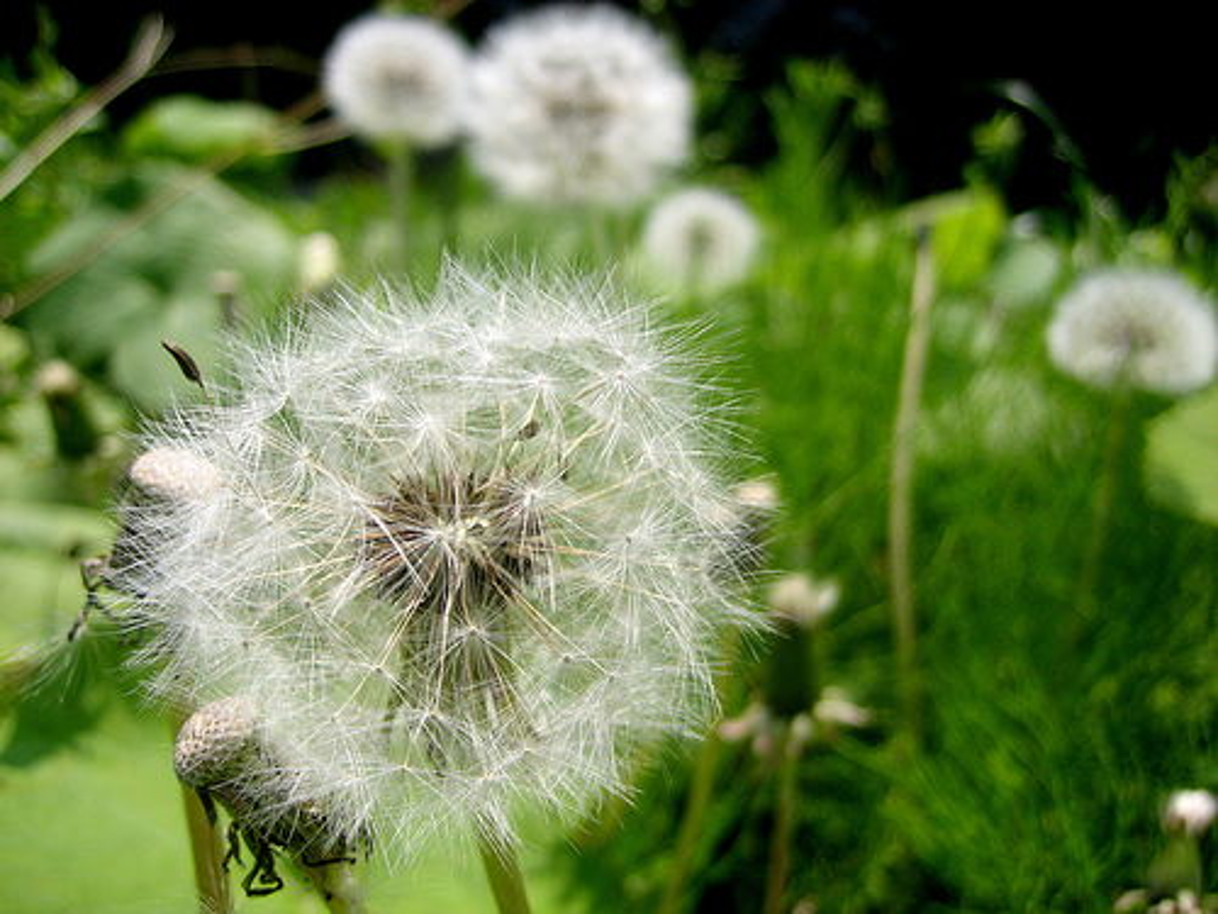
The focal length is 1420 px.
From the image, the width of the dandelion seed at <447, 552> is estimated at 4.3cm.
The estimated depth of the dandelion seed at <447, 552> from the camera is 9.8cm.
